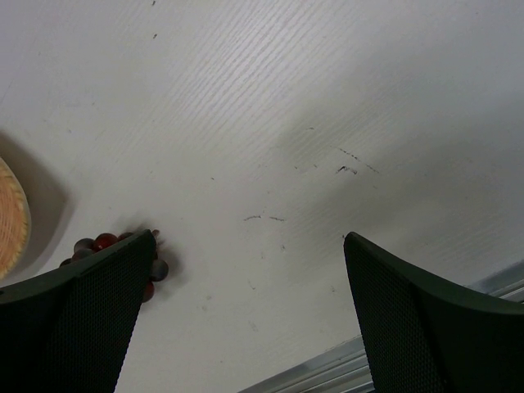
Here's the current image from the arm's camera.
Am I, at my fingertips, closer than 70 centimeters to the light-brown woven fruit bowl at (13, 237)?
yes

